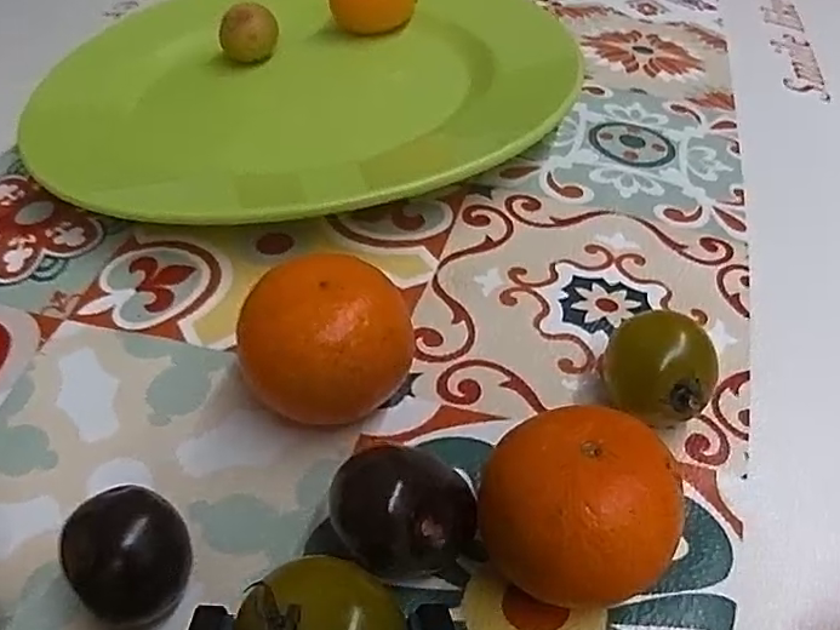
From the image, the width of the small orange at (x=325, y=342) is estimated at 3.8 cm.
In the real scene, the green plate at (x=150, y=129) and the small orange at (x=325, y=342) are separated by 16.3 cm, point to point.
